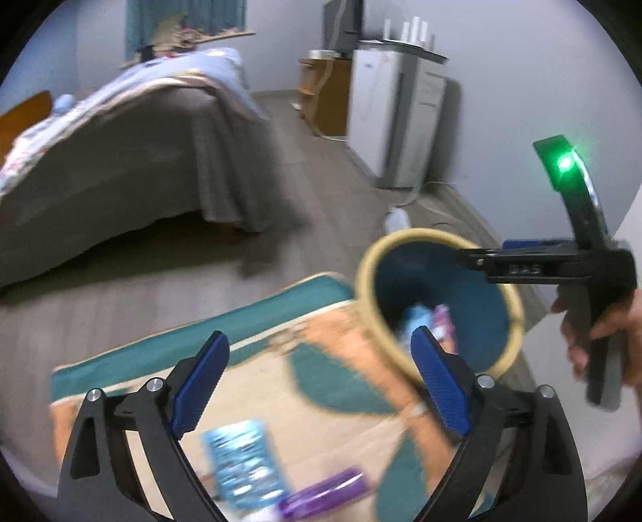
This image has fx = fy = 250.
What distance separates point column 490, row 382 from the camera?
6.4 cm

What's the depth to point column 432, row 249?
38.8 cm

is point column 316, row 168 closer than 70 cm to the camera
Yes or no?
no

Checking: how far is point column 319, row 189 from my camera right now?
93.3 cm

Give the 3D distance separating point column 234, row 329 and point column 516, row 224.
82.6 cm

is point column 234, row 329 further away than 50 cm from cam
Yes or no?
no

